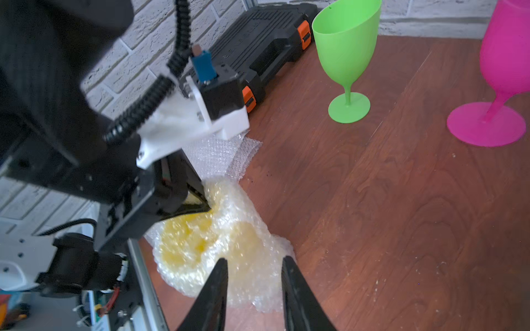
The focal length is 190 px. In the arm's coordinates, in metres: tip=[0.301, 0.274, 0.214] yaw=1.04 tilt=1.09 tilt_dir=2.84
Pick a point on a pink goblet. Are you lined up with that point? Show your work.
Pink goblet: pixel (473, 125)
Where the gripper would land, going straight down: (317, 283)
Gap right in the picture ~ 0.241 m
Gap up in the picture ~ 0.174 m
Picture right, in the arm's axes = (cos(yaw), sin(yaw)) = (cos(1.04), sin(1.04)) = (0.506, 0.862)
Picture up, in the arm's axes = (-sin(yaw), cos(yaw)) = (-0.862, 0.506)
Move = gap right * picture right + gap up * picture up = 0.241 * (0.506, 0.862) + 0.174 * (-0.862, 0.506) = (-0.028, 0.296) m
Target = tip + move = (0.301, 0.274) + (-0.028, 0.296) = (0.273, 0.570) m
Distance to move = sqrt((-0.028)**2 + 0.296**2) = 0.297 m
Lined up (within 0.02 m)? 0.297 >= 0.02, so no
